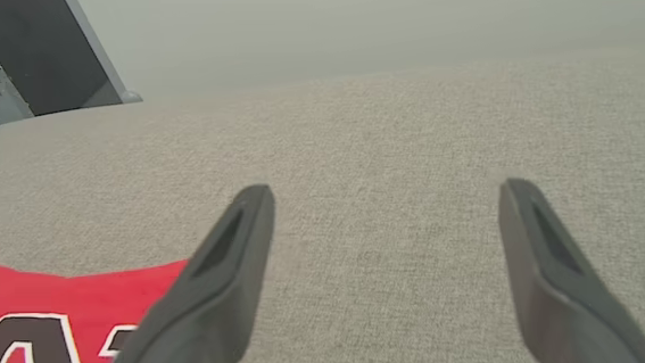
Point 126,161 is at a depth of 17.3 inches.
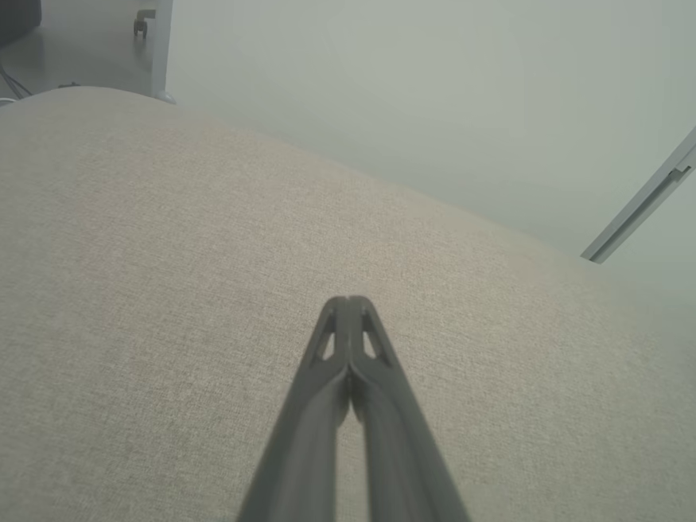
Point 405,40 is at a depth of 28.1 inches.
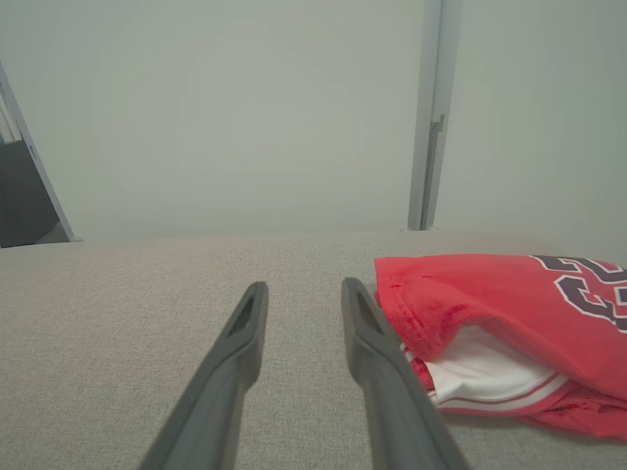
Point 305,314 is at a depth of 12.4 inches.
